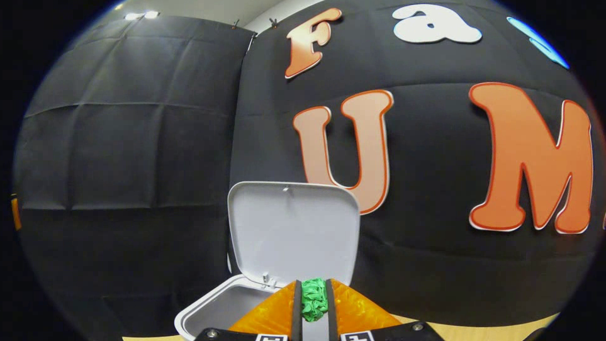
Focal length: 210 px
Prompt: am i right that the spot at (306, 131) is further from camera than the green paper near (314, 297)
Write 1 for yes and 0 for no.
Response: 1

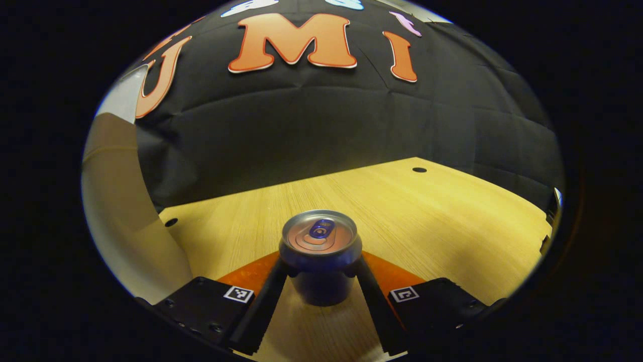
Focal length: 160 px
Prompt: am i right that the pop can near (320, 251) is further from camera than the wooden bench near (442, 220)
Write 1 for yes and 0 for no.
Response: 0

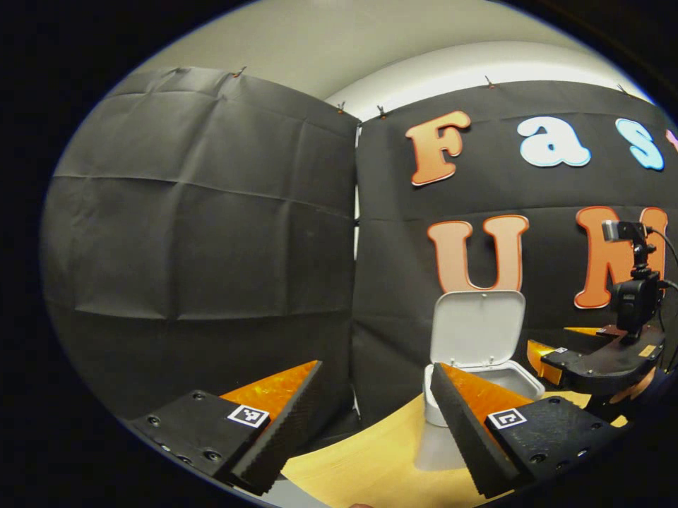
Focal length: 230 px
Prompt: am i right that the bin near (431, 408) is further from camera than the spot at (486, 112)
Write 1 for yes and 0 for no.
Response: 0

